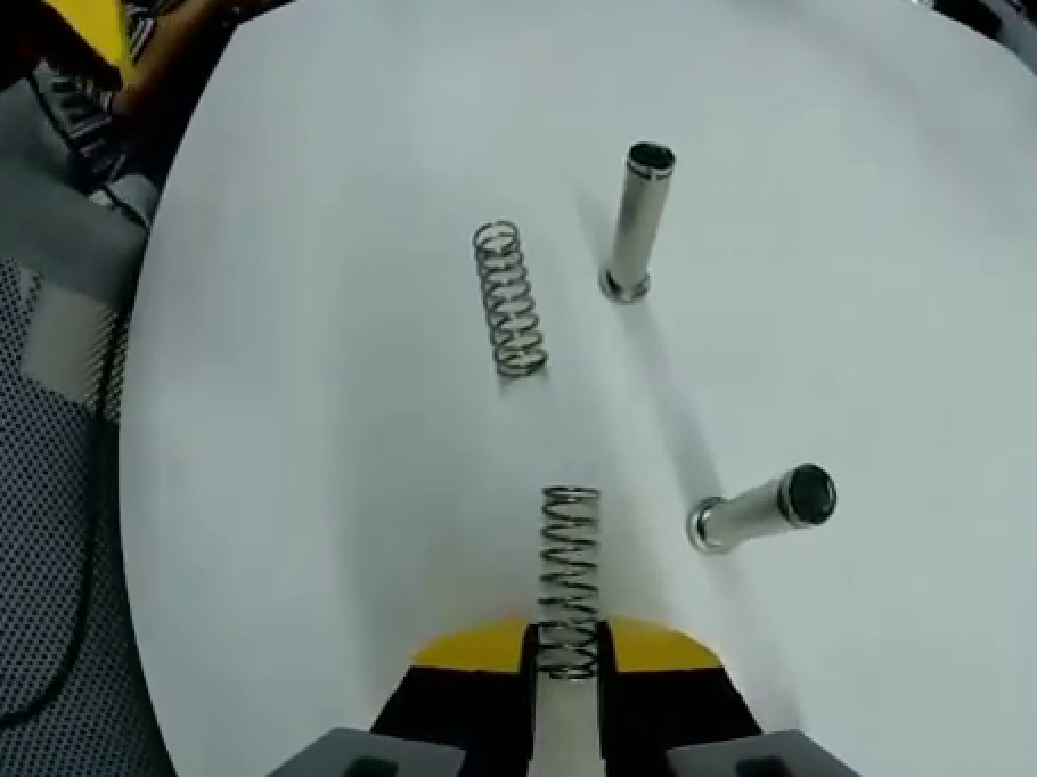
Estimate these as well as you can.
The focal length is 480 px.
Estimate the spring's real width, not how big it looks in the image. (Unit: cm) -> 1.6 centimeters
